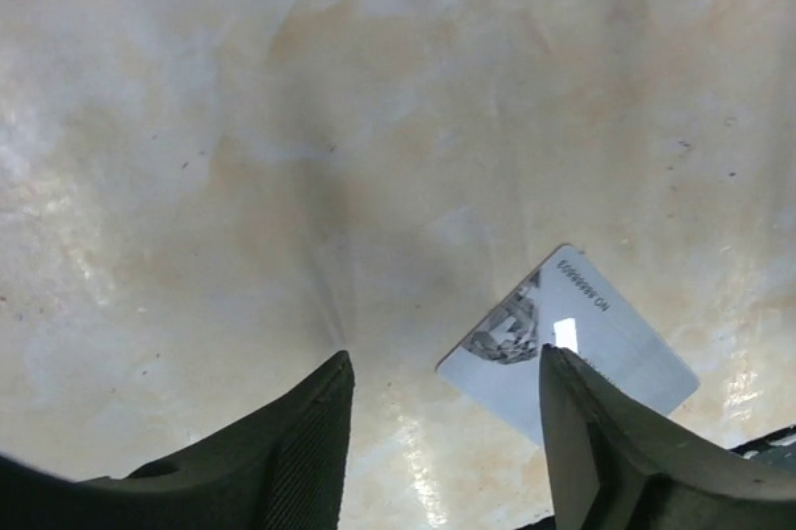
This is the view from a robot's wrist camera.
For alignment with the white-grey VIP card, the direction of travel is right.
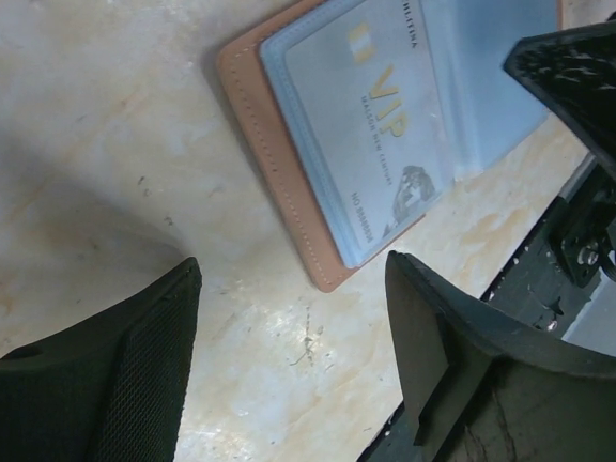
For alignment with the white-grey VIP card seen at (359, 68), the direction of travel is right.
